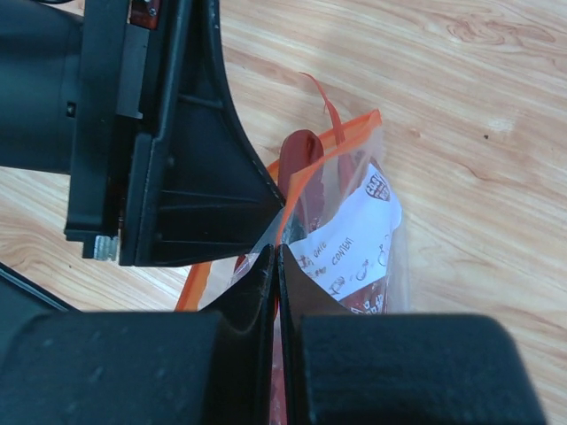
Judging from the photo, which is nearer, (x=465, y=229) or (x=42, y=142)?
(x=42, y=142)

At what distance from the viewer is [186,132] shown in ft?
0.400

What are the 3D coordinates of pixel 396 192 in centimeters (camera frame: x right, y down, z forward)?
(9.4, -1.5, 27.4)

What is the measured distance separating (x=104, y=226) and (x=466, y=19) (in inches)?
12.74

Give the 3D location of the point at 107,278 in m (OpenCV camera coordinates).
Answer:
(-0.151, 0.059, 0.299)

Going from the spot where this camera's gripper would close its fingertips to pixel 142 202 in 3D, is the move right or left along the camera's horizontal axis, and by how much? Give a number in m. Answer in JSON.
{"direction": "left", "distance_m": 0.044}

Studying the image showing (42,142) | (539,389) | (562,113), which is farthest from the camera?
(562,113)

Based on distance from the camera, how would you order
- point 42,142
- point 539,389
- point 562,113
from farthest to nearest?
1. point 562,113
2. point 539,389
3. point 42,142

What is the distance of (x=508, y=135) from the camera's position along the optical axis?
10.58 inches

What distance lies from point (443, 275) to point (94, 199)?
0.246 metres

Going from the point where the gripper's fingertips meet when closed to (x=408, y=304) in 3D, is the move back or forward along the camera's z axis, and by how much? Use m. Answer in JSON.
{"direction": "forward", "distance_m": 0.113}

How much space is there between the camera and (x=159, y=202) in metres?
0.116

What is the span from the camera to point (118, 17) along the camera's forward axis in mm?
90

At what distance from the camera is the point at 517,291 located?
0.829 ft

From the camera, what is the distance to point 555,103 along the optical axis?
0.267m

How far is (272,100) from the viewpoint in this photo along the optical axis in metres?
0.300

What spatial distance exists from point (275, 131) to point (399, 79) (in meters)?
0.113

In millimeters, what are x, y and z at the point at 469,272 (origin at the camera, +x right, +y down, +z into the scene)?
(145, 47, 259)

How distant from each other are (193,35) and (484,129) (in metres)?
0.252

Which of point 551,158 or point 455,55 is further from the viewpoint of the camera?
point 455,55

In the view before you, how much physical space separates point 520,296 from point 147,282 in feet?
0.969

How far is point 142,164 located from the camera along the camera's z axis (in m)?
0.108

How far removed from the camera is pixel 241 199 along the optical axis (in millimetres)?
145

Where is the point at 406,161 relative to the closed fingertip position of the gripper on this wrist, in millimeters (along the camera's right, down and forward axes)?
(104, -60, 128)

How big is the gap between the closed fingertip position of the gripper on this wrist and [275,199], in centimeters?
2.6

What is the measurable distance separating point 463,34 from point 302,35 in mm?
136

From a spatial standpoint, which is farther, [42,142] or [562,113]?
[562,113]
